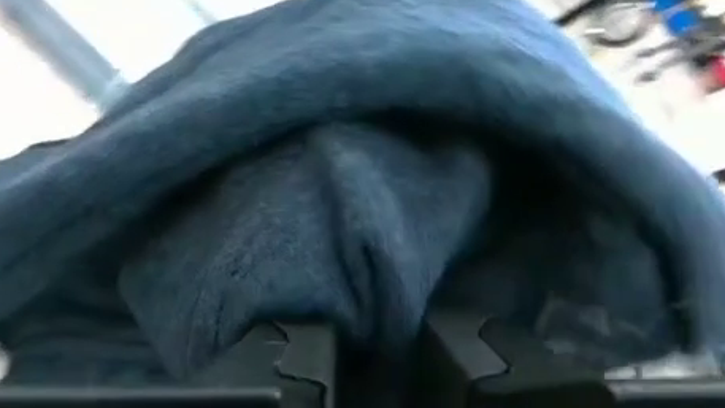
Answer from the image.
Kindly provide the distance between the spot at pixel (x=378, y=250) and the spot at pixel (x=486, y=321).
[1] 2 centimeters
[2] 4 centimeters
1
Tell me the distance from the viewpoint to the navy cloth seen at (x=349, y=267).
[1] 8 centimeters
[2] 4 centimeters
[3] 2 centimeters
1
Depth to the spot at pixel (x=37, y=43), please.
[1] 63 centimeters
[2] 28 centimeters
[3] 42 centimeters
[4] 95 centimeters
2
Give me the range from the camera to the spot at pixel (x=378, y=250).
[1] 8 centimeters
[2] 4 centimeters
1
